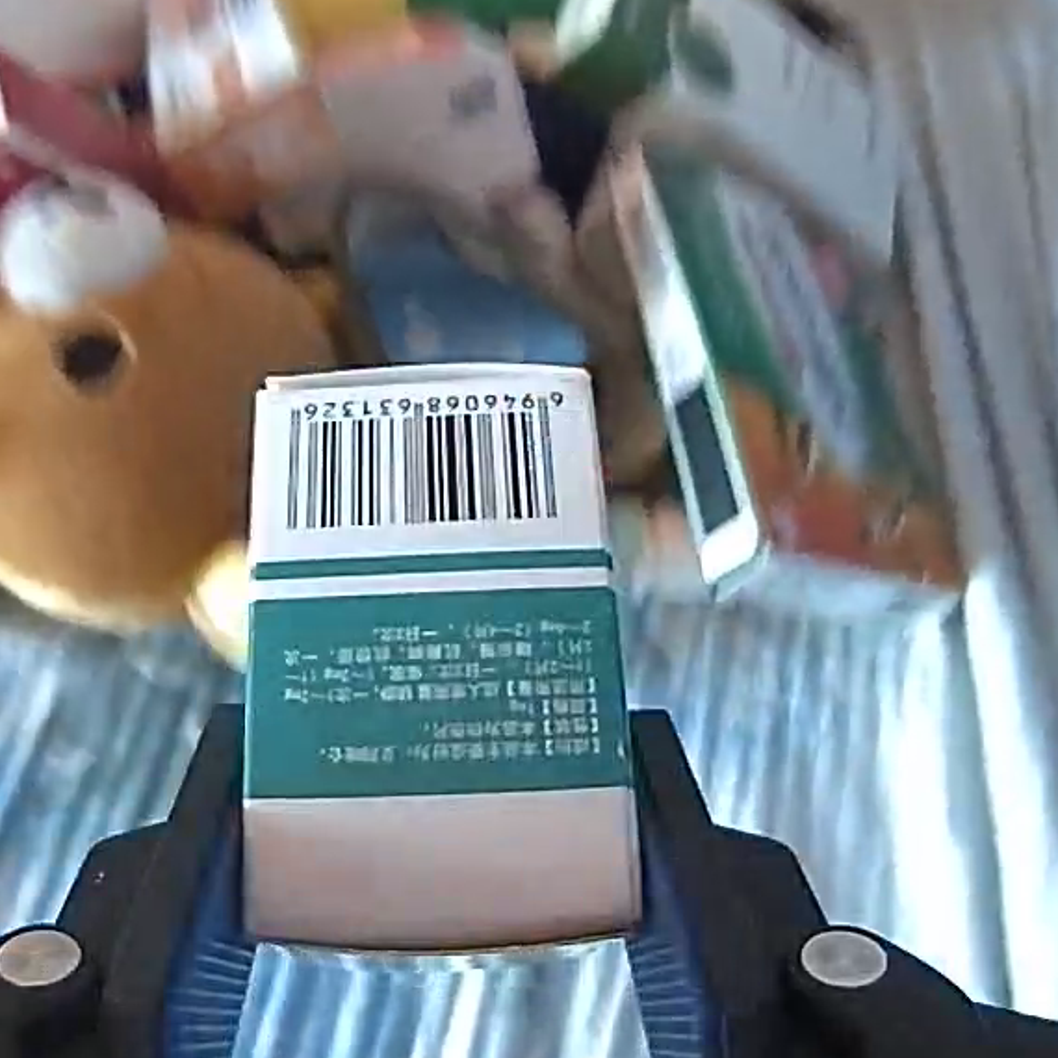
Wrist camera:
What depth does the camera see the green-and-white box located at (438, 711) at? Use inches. 4.2 inches
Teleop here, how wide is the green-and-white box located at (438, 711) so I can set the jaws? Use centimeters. 3.6 centimeters
